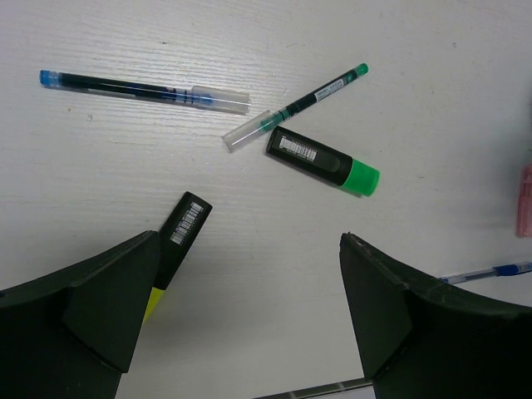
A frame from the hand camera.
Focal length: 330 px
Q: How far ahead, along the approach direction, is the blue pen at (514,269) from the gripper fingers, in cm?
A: 10.2
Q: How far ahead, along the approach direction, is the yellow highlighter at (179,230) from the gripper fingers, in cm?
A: 5.4
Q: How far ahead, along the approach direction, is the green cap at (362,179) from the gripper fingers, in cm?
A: 11.5
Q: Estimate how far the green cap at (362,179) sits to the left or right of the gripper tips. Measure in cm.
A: 9.4 right
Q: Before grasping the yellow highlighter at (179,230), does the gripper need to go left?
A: yes
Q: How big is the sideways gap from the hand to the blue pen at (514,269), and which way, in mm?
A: 307 right
